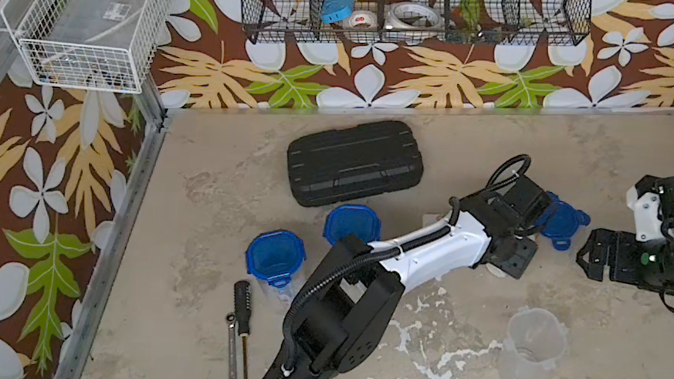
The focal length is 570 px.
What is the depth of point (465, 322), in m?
0.934
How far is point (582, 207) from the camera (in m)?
1.080
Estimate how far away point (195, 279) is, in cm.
98.3
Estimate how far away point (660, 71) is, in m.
1.186
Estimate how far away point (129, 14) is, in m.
0.877
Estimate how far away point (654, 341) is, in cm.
93.3
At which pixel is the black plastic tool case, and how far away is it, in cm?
(337, 164), 106.0 cm
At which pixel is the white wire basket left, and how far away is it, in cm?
(95, 15), 87.1 cm
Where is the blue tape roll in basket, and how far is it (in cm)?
(337, 7), 97.4 cm
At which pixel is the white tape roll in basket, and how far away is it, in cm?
(409, 11), 100.3 cm
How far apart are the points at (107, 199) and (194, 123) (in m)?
0.245
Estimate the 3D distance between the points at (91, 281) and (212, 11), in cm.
54.7
